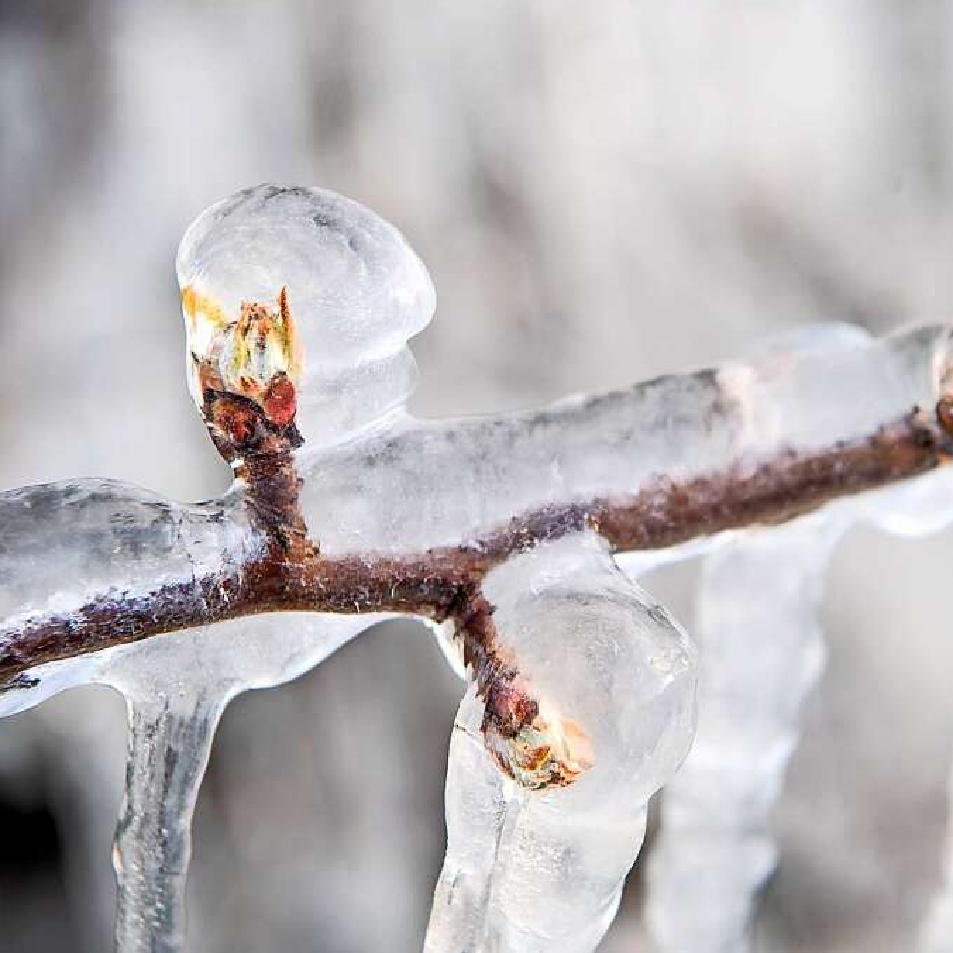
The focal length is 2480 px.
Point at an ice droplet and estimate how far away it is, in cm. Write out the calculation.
Location: (322, 295)
Edge pixels: (209, 207), (413, 384)
Span in the image = √((413 − 209)² + (384 − 207)²) = 270 px
Actual span ≈ 1.7 cm
Distance from the camera = focal length × actual span ÷ span in the image = 2480 × 1.7 ÷ 270 = 15.6 cm
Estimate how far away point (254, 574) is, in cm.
15.5
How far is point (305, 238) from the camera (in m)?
0.15
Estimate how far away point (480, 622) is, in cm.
15.7
